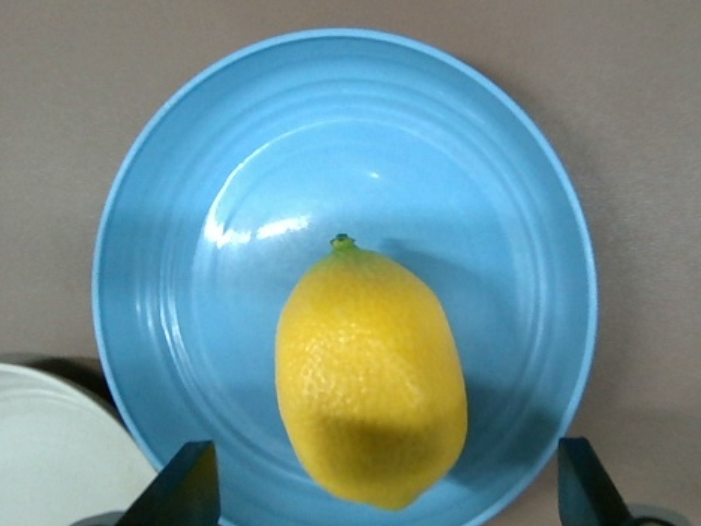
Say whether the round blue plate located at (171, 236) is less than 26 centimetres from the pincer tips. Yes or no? Yes.
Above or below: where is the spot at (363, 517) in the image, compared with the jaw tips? The spot at (363, 517) appears below the jaw tips in the image.
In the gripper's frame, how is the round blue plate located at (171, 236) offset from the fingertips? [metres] In the end effector's own frame, reaching the round blue plate located at (171, 236) takes a move of 0.096 metres to the left, 0.050 metres up and 0.086 metres forward.
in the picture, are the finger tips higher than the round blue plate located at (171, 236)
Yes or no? No.
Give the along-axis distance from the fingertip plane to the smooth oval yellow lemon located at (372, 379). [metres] The smooth oval yellow lemon located at (372, 379) is 0.009 metres ahead.
